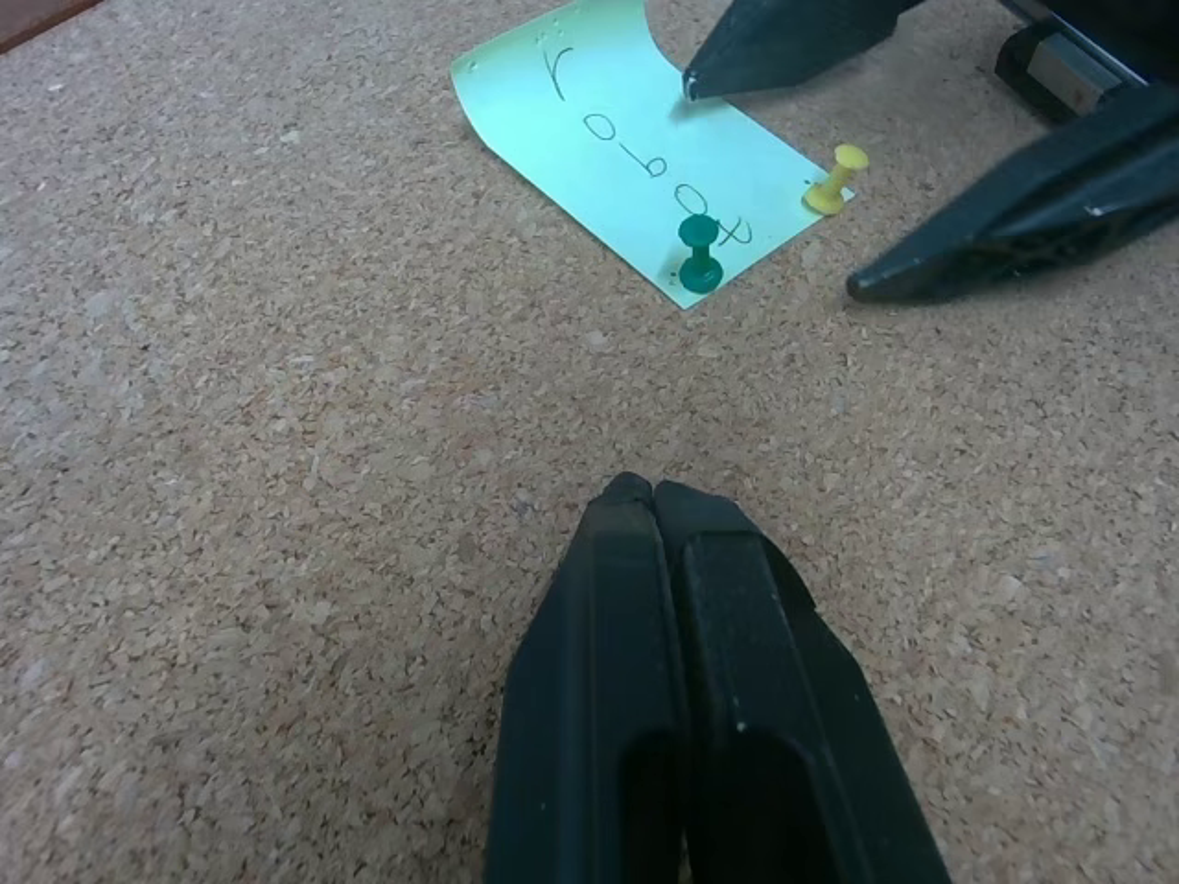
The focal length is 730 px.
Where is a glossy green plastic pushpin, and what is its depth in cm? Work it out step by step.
Pixel: (702, 271)
Edges: (699, 214), (702, 293)
Span in the image = sqrt((702 - 699)^2 + (293 - 214)^2) = 79 px
Actual span ≈ 1.4 cm
Depth = focal length * actual span / span in the image = 730 * 1.4 / 79 = 12.9 cm
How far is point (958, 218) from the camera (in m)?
0.116
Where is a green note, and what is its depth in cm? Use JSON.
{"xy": [575, 96], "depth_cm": 16.1}
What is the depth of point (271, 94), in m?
0.160
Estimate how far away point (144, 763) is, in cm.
8.7
